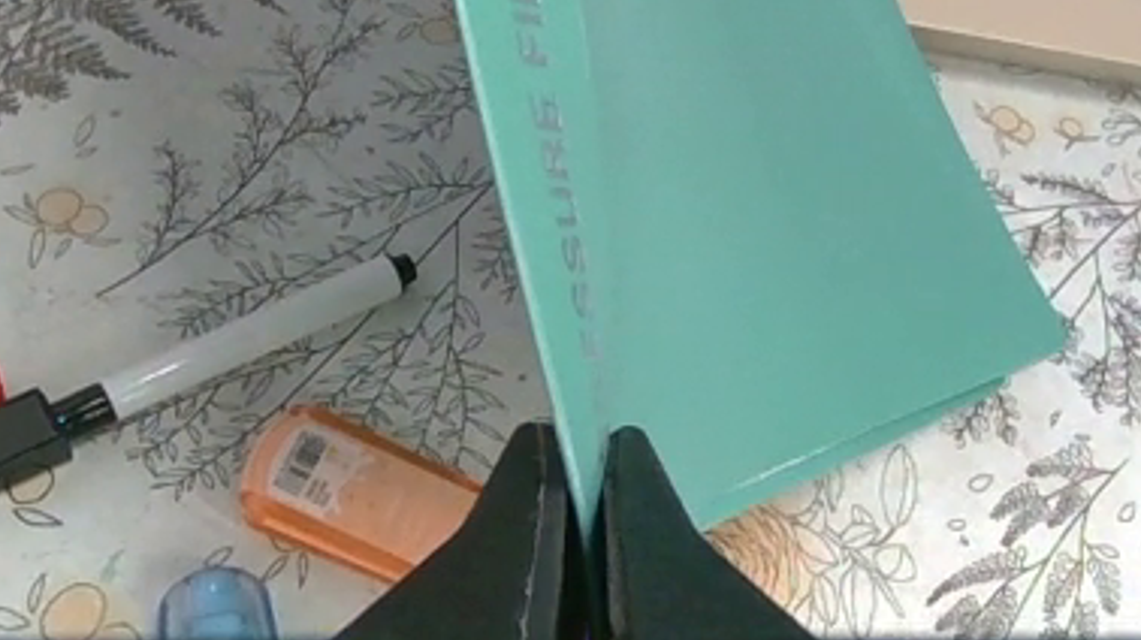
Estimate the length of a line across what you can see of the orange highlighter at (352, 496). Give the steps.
Physical span ≈ 2.5 cm
Opposite edges: (326, 553), (379, 438)
Span in the image = sqrt((379 - 326)^2 + (553 - 438)^2) = 127 px
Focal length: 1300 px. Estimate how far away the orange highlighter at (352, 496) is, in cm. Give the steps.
Distance from the camera = focal length * physical span / span in the image = 1300 * 2.5 / 127 = 25.6 cm
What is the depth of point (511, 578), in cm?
9.6
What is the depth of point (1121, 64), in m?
0.36
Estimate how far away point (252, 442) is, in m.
0.27
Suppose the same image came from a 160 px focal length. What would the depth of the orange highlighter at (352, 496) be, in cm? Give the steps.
Distance from the camera = focal length * physical span / span in the image = 160 * 2.5 / 127 = 3.1 cm
